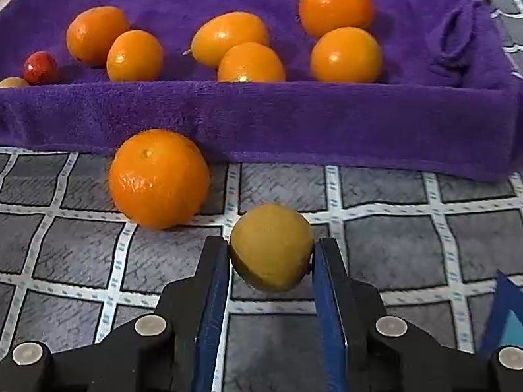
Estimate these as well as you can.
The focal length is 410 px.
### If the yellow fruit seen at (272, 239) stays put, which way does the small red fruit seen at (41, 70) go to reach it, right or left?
Right

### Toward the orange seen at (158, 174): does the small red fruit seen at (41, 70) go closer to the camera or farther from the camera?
Closer

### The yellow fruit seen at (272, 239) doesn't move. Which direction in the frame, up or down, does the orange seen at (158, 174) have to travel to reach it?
Down

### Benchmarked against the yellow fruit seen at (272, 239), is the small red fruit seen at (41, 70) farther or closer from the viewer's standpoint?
Farther

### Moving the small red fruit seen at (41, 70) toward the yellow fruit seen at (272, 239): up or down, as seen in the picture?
Down

